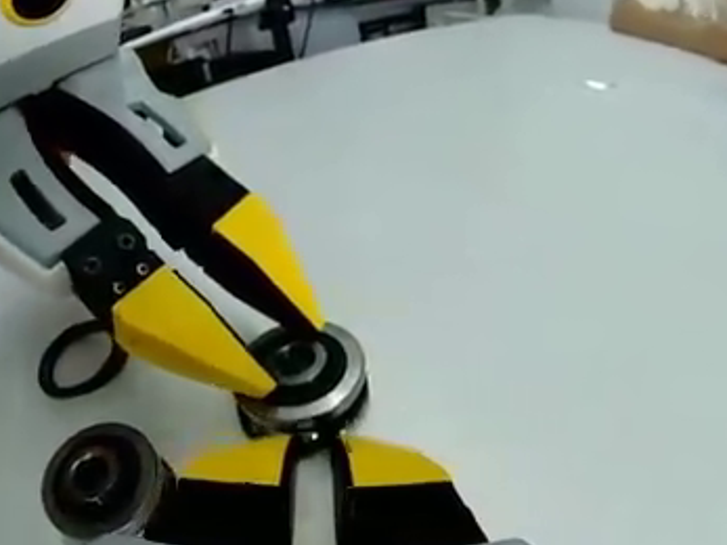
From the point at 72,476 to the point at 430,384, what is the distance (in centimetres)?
11.7

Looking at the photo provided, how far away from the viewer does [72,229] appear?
0.339 ft

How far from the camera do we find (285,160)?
0.30 metres

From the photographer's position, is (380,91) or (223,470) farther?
(380,91)

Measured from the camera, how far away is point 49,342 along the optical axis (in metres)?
0.17

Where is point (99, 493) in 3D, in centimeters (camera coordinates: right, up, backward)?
(-7.0, -6.4, -9.6)

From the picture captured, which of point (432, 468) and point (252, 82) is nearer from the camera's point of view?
point (432, 468)

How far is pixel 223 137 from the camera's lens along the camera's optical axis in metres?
0.37

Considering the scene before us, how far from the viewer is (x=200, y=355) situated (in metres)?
0.11

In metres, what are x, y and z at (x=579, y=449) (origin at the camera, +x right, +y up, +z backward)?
(0.066, -0.055, -0.116)

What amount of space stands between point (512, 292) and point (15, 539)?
209 mm

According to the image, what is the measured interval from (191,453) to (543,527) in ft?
0.35

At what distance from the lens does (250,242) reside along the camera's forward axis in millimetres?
130

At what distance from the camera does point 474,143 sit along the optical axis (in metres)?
0.29

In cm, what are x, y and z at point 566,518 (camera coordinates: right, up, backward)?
(5.7, -6.9, -10.0)

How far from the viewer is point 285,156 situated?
1.015ft

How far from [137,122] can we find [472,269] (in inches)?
5.69

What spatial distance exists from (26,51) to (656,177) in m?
0.31

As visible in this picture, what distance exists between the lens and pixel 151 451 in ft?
0.37

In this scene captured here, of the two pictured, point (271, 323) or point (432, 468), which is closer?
point (432, 468)

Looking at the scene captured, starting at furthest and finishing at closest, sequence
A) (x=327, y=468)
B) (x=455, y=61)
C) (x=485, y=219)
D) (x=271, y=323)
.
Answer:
(x=455, y=61) → (x=485, y=219) → (x=271, y=323) → (x=327, y=468)

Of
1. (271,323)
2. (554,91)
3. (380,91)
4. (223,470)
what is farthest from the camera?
(380,91)

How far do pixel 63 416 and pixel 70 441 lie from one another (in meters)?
0.04
